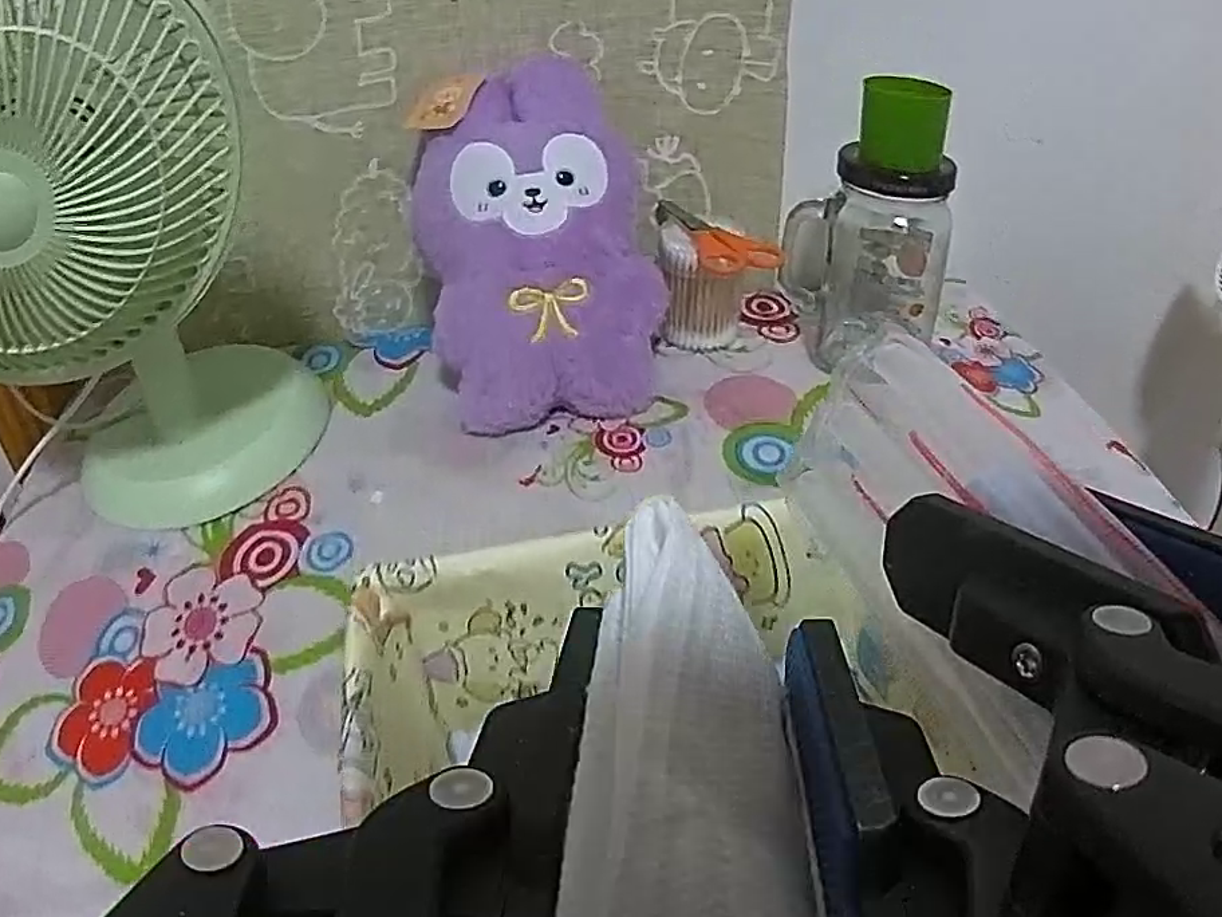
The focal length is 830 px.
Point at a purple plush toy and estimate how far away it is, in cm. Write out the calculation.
Location: (550, 311)
Edge pixels: (429, 263), (633, 228)
Apparent size = sqrt((633 - 429)^2 + (263 - 228)^2) = 207 px
True size ≈ 12.1 cm
Distance = focal length * true size / apparent size = 830 * 12.1 / 207 = 48.5 cm
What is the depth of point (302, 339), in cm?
55.6
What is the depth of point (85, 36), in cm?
22.7
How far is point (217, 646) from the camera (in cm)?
33.4
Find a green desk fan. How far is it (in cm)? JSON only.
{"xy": [35, 124], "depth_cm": 23.0}
